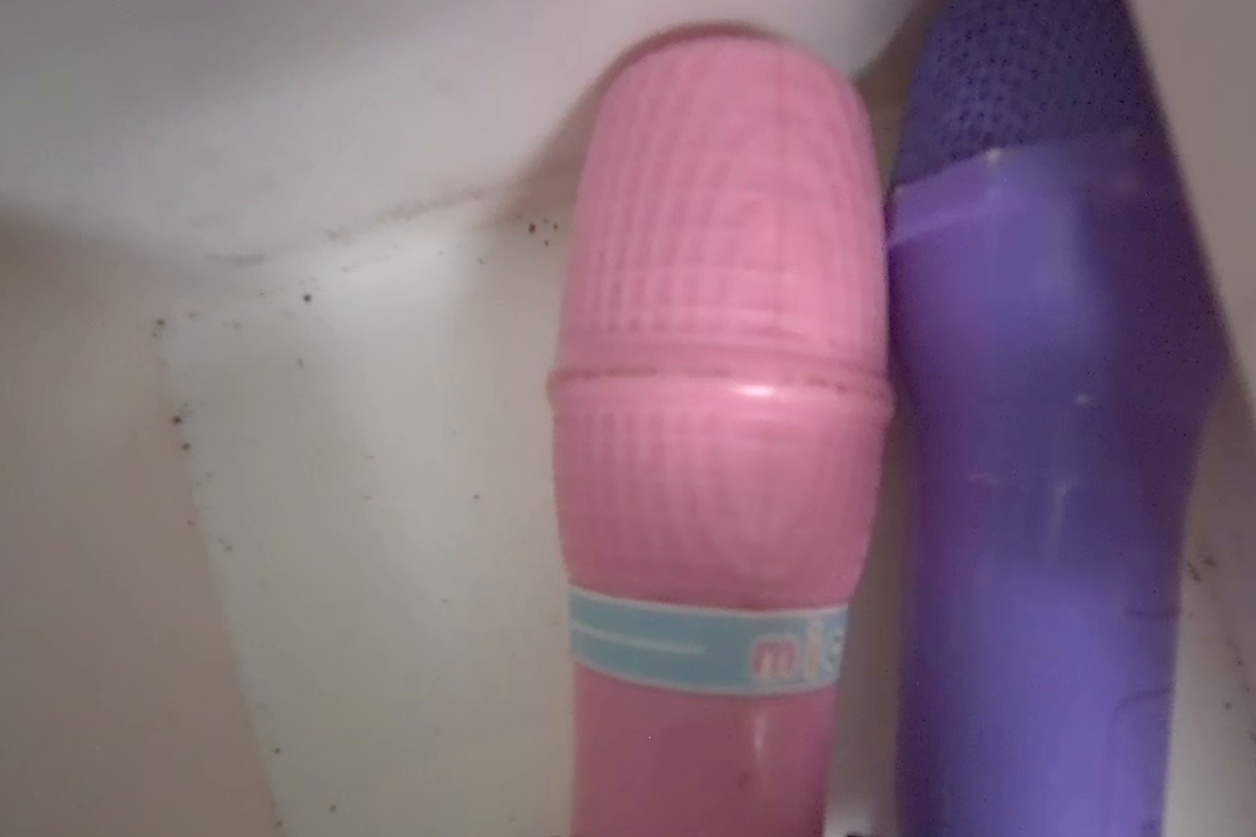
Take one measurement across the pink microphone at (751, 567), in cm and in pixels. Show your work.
Actual size ≈ 3.5 cm
Edges: (565, 567), (863, 567)
Size in pixels = 863 - 565 = 298 px
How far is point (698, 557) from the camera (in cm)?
7.4
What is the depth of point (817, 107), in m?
0.078
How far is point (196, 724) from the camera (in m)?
0.098
